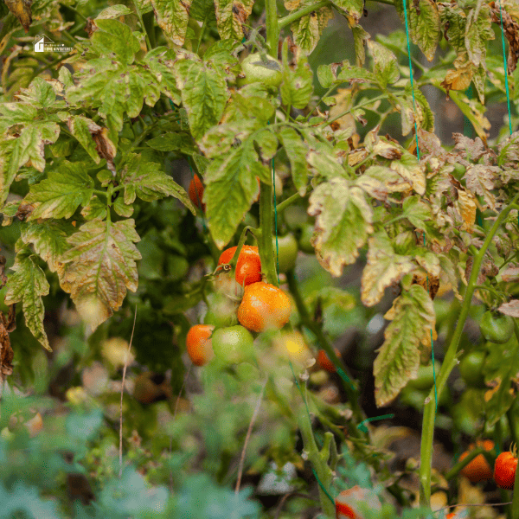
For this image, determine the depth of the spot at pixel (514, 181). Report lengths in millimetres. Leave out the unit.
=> 814
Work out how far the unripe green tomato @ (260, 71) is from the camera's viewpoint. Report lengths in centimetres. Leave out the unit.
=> 72.1
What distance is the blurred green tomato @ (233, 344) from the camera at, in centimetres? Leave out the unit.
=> 76.8
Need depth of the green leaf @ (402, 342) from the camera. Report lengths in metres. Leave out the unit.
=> 0.716
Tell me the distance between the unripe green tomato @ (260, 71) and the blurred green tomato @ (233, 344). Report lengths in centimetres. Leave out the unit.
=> 28.4
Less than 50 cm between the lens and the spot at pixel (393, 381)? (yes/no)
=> no
